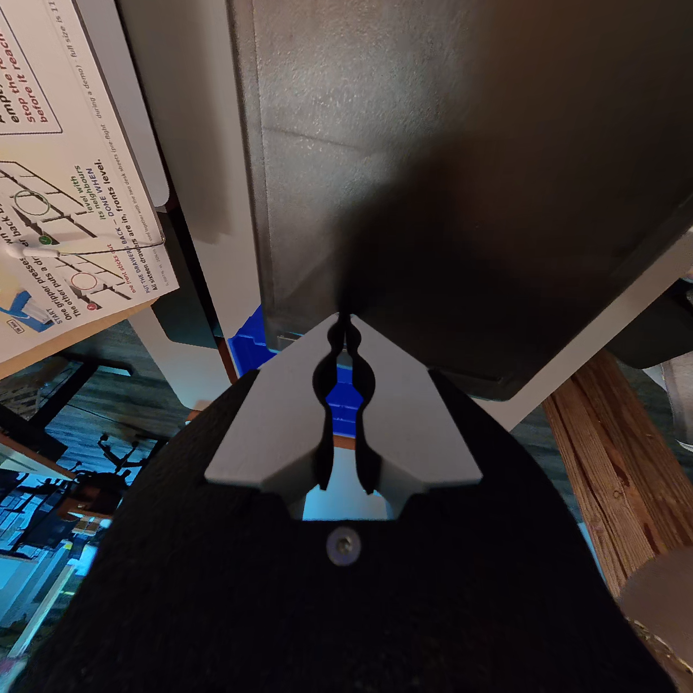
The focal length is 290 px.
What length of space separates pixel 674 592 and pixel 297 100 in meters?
0.395

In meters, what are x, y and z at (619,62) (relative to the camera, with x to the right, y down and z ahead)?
(0.069, -0.072, 0.074)

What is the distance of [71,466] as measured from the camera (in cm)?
418.1

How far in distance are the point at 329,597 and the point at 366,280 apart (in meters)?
0.113

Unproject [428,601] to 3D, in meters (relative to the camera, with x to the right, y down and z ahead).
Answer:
(0.012, 0.038, 0.044)

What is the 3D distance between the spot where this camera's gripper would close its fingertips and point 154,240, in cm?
21.8

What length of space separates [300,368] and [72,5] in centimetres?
24.4

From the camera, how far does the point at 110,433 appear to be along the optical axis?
3139 mm

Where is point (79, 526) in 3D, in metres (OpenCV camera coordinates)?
(-2.317, 1.560, 2.521)

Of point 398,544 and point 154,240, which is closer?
point 398,544

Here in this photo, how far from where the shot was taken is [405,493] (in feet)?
0.222

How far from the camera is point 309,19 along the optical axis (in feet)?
0.253

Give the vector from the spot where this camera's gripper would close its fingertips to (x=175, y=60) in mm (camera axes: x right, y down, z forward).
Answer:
(-149, -234, 100)

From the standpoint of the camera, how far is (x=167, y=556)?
0.051m

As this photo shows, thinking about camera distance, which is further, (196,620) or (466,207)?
(466,207)

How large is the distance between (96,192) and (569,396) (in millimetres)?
1132

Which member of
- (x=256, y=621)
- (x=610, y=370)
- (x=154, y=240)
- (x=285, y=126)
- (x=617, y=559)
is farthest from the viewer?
(x=610, y=370)

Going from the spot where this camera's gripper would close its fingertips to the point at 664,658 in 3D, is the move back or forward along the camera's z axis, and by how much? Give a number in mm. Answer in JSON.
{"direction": "forward", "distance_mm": 27}

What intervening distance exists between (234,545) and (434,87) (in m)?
0.121

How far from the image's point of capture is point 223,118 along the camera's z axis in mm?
279

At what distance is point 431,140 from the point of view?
9.2 centimetres

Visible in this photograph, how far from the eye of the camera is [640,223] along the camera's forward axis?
0.100m

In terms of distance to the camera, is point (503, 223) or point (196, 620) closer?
point (196, 620)

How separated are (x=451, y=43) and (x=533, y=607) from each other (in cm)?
12.3

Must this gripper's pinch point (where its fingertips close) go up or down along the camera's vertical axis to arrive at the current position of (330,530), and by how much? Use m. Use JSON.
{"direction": "down", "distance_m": 0.047}

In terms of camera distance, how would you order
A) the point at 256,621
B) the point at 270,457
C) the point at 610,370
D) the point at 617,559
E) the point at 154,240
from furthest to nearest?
1. the point at 610,370
2. the point at 617,559
3. the point at 154,240
4. the point at 270,457
5. the point at 256,621

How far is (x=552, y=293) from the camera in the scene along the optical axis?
124 millimetres
